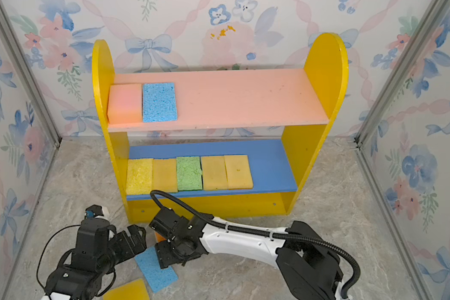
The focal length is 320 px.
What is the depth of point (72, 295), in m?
0.54
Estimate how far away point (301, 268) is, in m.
0.52
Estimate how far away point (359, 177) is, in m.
1.12
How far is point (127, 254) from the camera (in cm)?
72.7
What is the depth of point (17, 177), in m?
1.01
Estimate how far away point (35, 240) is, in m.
0.96
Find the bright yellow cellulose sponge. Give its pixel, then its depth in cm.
(139, 171), 93.1 cm
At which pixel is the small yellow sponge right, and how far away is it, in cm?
(238, 173), 92.3 cm
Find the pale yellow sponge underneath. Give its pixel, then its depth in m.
(215, 175), 0.919 m
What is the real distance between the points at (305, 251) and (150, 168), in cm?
50.4
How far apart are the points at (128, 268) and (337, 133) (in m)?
0.94
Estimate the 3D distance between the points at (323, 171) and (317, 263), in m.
0.65
